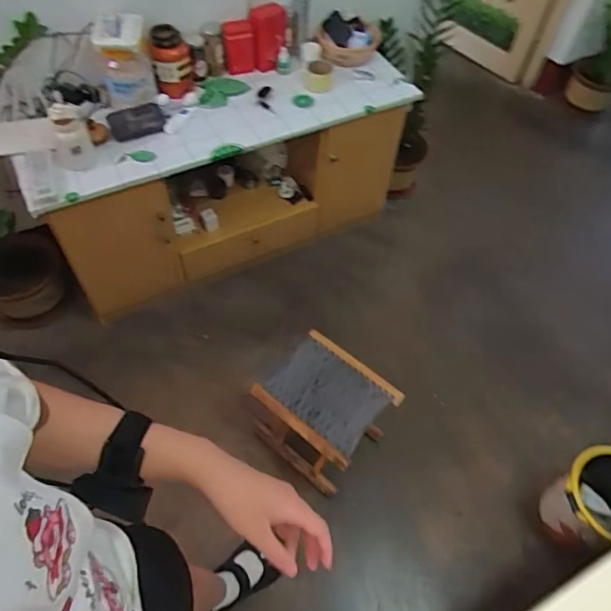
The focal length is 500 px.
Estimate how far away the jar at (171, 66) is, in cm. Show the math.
Edge pixels: (164, 24), (179, 99)
Actual size ≈ 22.3 cm
Size in pixels = √((179 - 164)² + (99 - 24)²) = 76 px
Distance from the camera = focal length · actual size / size in pixels = 500 · 22.3 / 76 = 146.7 cm
